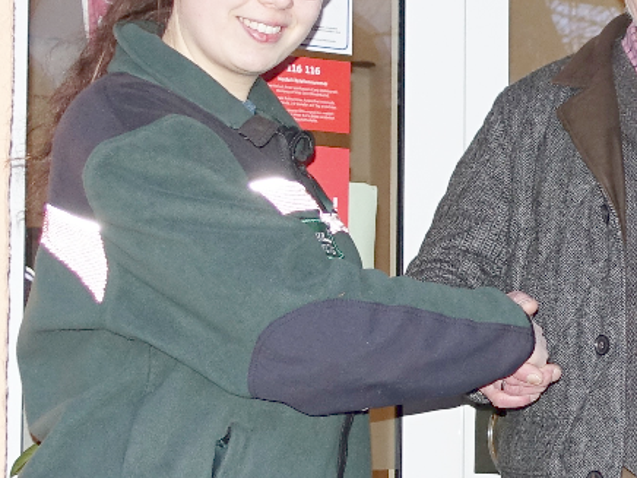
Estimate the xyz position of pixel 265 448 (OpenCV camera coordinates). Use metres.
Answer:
(-0.06, 0.22, 1.46)

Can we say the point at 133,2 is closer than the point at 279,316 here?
No

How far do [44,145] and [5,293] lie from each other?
0.80ft

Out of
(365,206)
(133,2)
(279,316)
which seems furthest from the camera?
(365,206)

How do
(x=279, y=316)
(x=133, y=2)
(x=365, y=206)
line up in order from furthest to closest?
(x=365, y=206), (x=133, y=2), (x=279, y=316)

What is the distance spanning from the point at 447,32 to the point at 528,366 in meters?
0.91

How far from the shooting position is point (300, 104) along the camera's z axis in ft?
7.83

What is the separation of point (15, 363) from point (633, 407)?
95 cm

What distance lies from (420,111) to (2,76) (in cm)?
73

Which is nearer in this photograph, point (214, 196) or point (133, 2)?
point (214, 196)

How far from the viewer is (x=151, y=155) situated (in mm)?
1434

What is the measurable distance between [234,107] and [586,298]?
65 centimetres

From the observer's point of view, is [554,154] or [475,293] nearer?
[475,293]

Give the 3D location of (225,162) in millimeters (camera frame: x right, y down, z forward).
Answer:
(-98, -82, 1475)

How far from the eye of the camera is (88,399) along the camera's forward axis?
1.44 meters

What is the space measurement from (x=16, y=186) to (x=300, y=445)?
85cm

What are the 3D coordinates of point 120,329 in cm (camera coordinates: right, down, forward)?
(-20, 10, 144)

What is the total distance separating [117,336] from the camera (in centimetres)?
147

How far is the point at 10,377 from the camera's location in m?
2.14

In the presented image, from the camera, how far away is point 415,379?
147cm

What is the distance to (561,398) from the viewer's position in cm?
194

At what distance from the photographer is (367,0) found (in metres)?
2.43

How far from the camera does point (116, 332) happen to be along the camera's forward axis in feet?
4.79
